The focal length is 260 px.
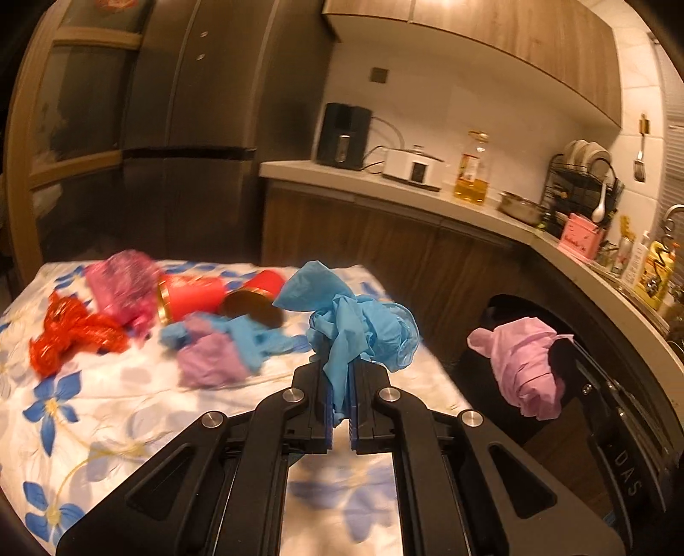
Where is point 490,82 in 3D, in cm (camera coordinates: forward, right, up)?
(93.0, 79.2, 104.2)

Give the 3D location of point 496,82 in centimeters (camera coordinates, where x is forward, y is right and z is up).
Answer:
(91.9, 82.8, 104.8)

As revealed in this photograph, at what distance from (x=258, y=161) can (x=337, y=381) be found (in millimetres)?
885

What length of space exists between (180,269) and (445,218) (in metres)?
0.764

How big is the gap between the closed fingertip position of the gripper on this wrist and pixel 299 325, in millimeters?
229

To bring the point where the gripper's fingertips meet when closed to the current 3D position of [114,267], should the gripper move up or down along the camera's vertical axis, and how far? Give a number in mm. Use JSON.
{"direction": "up", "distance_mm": 49}

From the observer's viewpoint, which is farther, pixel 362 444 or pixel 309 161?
pixel 309 161

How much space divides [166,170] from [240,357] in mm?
896

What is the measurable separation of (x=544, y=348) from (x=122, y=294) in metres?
0.399

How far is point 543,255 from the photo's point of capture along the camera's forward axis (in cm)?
63.5

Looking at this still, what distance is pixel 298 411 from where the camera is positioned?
7.4cm

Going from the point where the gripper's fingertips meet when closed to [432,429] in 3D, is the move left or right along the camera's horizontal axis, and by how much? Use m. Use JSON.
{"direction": "right", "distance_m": 0.027}

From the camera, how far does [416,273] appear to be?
90.0 cm

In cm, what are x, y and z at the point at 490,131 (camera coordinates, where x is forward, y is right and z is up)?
(106.0, 78.5, 77.6)

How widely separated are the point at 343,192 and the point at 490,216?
496 millimetres

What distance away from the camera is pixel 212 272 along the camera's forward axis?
427mm

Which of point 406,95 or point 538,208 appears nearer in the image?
point 538,208

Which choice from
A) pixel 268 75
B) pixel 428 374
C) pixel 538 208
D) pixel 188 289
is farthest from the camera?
pixel 538 208

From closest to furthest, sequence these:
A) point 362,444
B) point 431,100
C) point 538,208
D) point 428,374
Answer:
point 362,444, point 428,374, point 538,208, point 431,100

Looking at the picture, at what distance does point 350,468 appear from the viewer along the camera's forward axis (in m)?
0.185

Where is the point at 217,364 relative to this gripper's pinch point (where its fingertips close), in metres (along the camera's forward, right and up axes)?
(0.090, -0.115, -0.044)

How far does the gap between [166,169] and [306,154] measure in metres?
0.685

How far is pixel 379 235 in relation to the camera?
2.856 ft

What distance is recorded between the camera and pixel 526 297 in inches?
28.95

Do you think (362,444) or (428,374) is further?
(428,374)

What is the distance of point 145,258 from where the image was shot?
29.3cm

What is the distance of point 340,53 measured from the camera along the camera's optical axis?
1030mm
